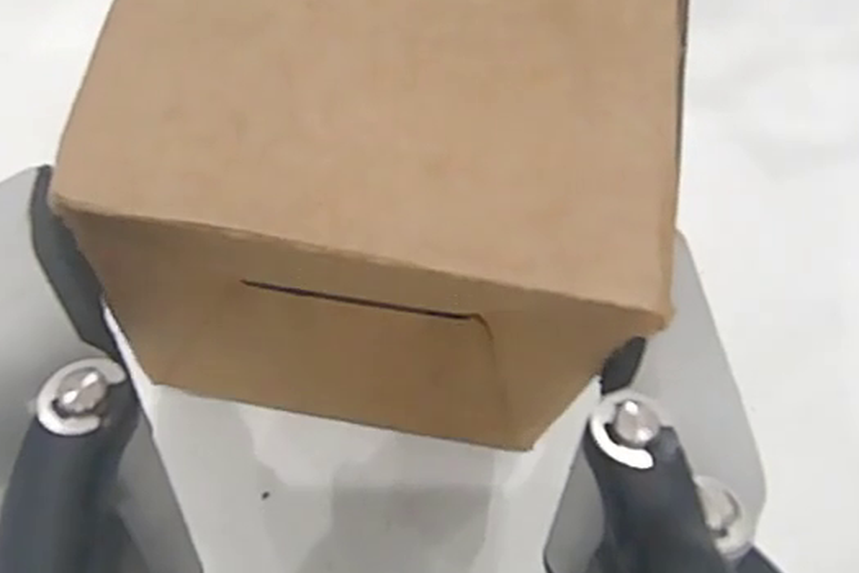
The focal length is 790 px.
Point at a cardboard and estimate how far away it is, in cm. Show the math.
Position in the image: (372, 157)
Edge pixels: (100, 38), (678, 133)
Size in pixels = sqrt((678 - 100)^2 + (133 - 38)^2) = 586 px
True size: about 7.6 cm
Distance from the camera = focal length * true size / size in pixels = 790 * 7.6 / 586 = 10.2 cm
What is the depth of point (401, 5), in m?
0.11
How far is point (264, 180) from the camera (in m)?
0.09
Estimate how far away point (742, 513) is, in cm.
8.2
